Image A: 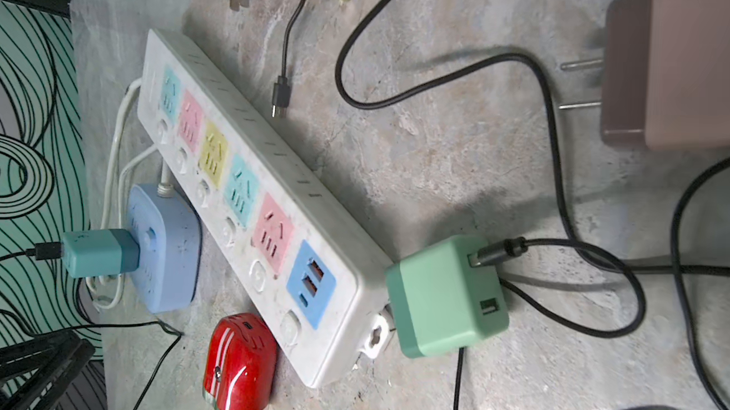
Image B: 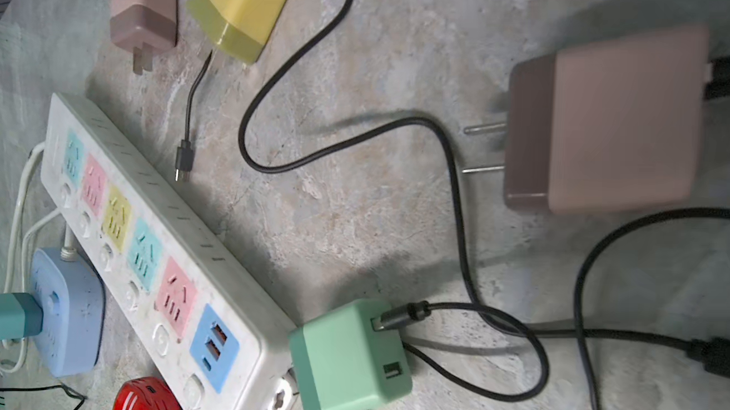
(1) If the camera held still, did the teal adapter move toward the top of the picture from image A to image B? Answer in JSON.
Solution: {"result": "no"}
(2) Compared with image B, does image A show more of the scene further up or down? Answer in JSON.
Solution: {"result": "down"}
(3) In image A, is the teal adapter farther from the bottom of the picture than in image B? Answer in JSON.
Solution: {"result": "yes"}
